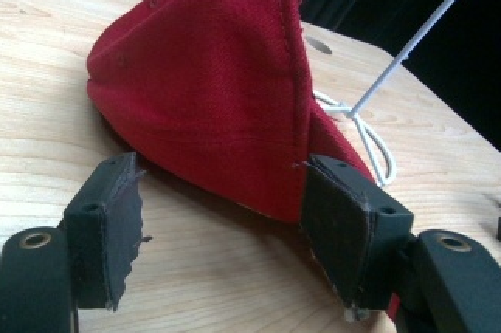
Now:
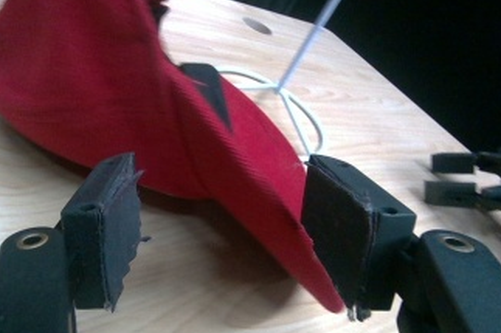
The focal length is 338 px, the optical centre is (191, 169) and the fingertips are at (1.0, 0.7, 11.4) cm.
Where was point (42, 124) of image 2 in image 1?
[167, 142]
